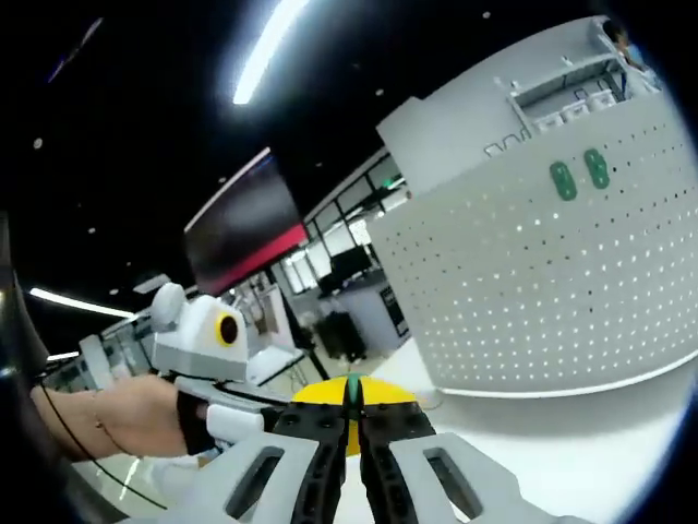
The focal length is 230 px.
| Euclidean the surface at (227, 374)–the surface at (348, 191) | 473.3 cm |
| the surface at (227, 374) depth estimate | 15.0 cm |
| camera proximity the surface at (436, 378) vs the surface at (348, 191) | The surface at (436, 378) |
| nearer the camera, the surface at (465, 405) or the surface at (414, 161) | The surface at (465, 405) |
